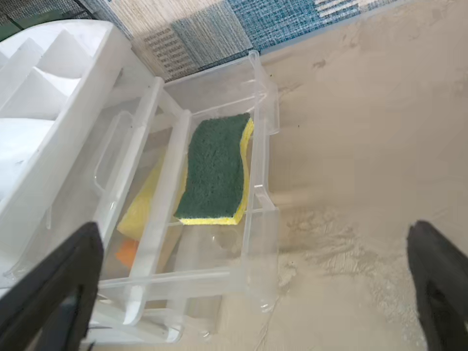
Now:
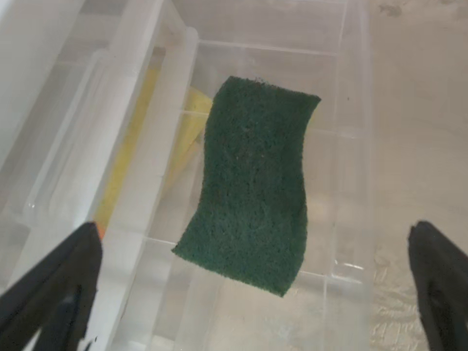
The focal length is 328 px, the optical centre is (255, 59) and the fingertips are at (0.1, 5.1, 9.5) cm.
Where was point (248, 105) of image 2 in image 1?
[211, 130]
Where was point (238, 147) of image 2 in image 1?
[205, 151]
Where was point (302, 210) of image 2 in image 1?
[239, 169]
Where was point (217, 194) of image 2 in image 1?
[195, 178]
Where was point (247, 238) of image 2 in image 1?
[211, 193]
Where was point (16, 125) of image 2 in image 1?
[81, 142]
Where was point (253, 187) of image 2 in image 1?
[213, 168]
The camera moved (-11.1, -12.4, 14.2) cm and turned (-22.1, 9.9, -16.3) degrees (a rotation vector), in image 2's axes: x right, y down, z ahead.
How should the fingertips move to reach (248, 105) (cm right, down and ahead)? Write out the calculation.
Same point in image 1: (211, 130)
Lens distortion: small
With the camera's turn undone = (211, 130) rotated by (22.1, -9.9, 16.3) degrees = (151, -21)
Shift in y = -21 − 105 = -126 px
Pixels from centre = -21 − 59 = -80 px
Depth = (focal length × move down − pixels from centre × move ahead) / shift = (328 × (-12.4) − (-80) × 14.2) / (-126) = (-4067.2 − (-1136)) / (-126) = -2931.2 / (-126) = 23.3 cm
Right of the camera ≈ -0.5 cm
Down from the camera ≈ 3.1 cm
From the fingertips = (right, down, depth) − fingertips = (-0.5, 3.1, 23.3) − (0.1, 5.1, 9.5) = (-0.6, -2.0, 13.8) cm
Would closing now pinch that exact spot? no
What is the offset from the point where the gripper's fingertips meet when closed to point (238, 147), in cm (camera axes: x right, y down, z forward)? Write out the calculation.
Same point in image 1: (205, 151)
Lens distortion: small
With the camera's turn undone = (205, 151) rotated by (22.1, -9.9, 16.3) degrees = (140, -2)
Shift in y = -2 − 147 = -149 px
Pixels from centre = -2 − 59 = -61 px
Depth = (focal length × move down − pixels from centre × move ahead) / shift = (328 × (-12.4) − (-61) × 14.2) / (-149) = (-4067.2 − (-866.2)) / (-149) = -3201 / (-149) = 21.5 cm
Right of the camera ≈ -1.1 cm
Down from the camera ≈ 5.4 cm
From the fingertips = (right, down, depth) − fingertips = (-1.1, 5.4, 21.5) − (0.1, 5.1, 9.5) = (-1.2, 0.3, 12.0) cm
Would closing now pinch that exact spot? no
